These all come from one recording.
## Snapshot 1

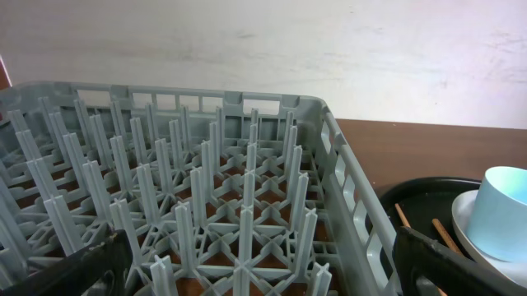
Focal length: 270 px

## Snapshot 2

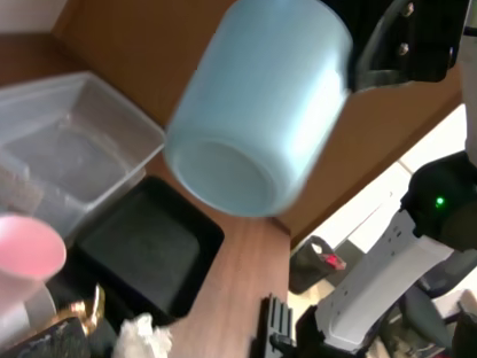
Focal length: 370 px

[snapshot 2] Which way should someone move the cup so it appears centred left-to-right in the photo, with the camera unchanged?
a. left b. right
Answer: b
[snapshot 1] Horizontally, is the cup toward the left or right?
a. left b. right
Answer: b
